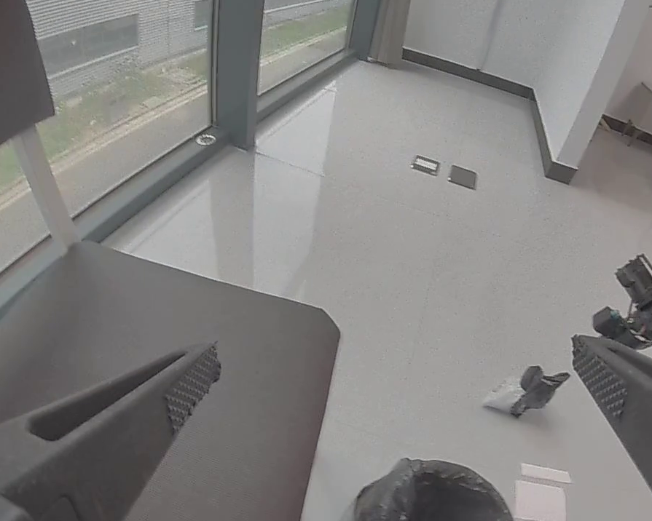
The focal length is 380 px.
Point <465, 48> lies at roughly 92 inches from the camera.
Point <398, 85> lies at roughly 85 inches from the camera.
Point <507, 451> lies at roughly 30 inches from the camera.
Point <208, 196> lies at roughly 48 inches from the camera.
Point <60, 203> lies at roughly 18 inches from the camera.
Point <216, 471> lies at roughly 13 inches from the camera.
